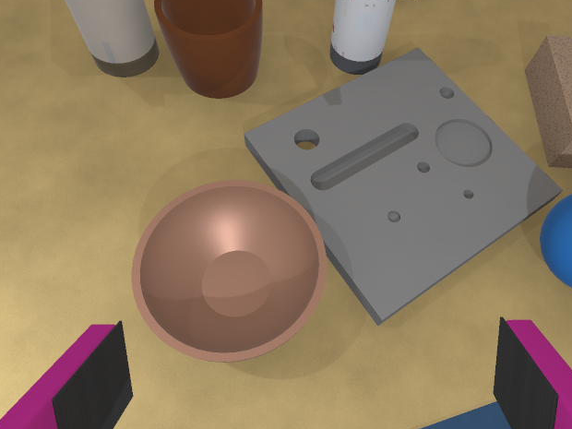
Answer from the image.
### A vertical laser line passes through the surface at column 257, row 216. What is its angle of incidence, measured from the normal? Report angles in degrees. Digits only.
50

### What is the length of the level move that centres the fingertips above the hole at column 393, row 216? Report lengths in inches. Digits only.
5

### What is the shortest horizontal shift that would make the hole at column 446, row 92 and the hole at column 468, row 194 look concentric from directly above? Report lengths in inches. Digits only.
4

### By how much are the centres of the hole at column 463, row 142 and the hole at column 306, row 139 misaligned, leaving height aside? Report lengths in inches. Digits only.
5

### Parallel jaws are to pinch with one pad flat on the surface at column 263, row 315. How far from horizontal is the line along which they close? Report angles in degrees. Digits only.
53

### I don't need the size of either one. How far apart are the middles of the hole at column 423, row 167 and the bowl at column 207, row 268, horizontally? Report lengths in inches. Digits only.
6

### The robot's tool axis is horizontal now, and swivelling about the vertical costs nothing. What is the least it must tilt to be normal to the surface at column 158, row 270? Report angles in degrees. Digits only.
34

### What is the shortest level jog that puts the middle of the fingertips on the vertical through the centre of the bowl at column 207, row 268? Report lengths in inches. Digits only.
3

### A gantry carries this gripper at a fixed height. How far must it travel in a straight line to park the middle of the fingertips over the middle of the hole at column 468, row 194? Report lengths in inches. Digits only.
7

